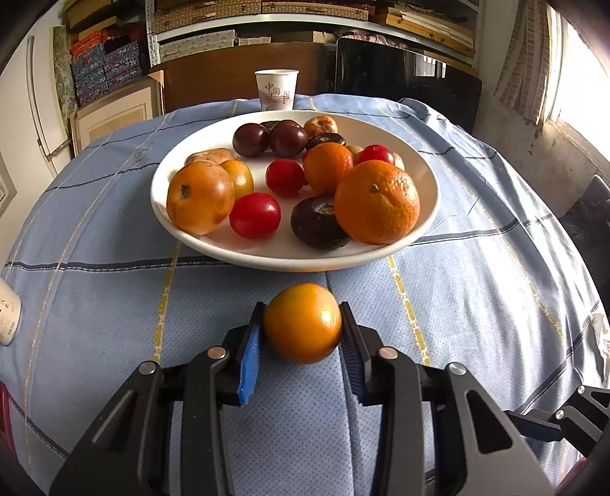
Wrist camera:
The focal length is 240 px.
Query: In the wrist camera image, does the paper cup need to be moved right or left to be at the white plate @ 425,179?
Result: right
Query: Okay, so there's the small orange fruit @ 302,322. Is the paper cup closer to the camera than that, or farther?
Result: farther
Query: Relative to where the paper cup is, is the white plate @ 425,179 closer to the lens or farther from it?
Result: closer
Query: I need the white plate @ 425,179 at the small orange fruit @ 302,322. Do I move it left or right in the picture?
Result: left
